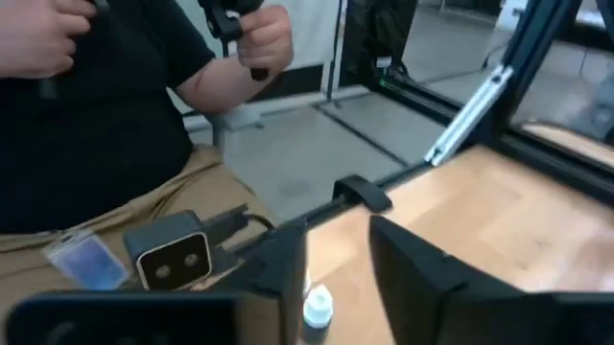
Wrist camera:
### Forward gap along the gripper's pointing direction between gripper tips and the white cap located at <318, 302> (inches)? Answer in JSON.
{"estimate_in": 1.8}

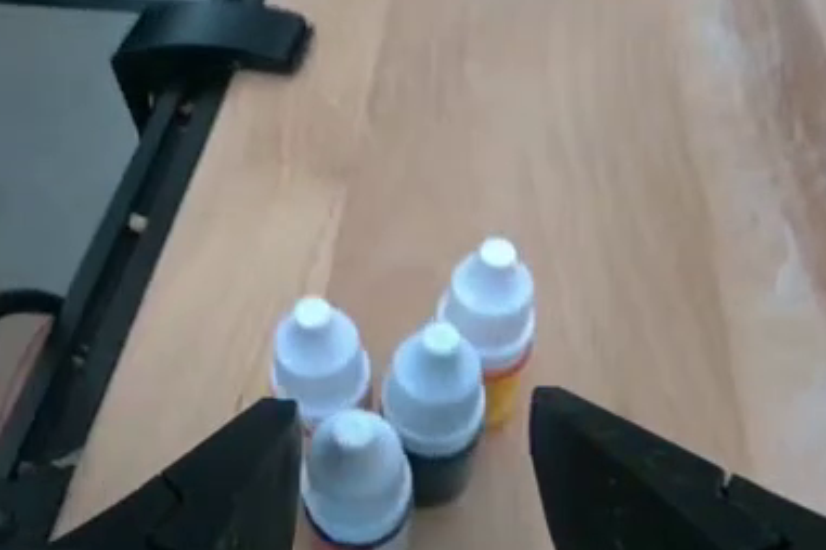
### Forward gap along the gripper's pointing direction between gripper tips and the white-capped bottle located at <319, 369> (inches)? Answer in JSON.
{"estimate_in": 0.2}

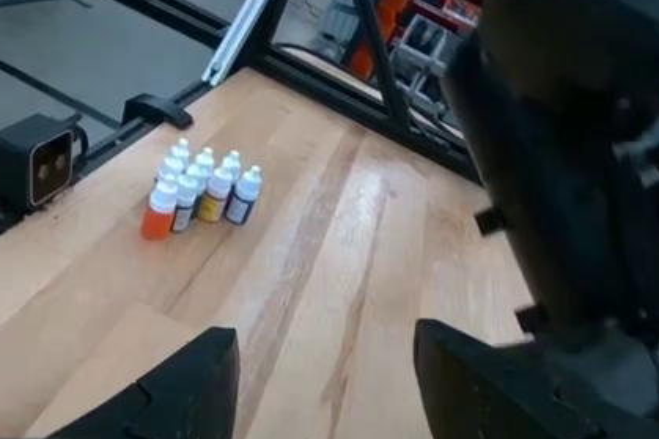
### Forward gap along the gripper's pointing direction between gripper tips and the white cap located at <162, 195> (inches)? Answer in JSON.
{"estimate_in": 9.2}

